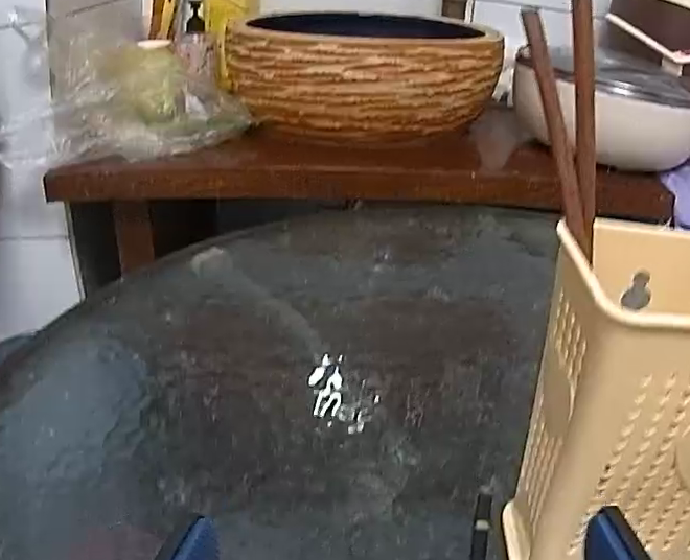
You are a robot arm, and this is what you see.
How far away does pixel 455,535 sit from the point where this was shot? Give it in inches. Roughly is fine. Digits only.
11
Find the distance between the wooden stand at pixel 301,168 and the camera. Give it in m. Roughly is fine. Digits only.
0.74
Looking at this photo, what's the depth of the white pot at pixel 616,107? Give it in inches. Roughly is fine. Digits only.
28
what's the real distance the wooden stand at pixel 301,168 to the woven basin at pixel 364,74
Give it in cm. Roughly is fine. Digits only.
13
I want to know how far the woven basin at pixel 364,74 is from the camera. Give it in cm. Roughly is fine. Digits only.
72
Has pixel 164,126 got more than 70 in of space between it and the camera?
Nope.
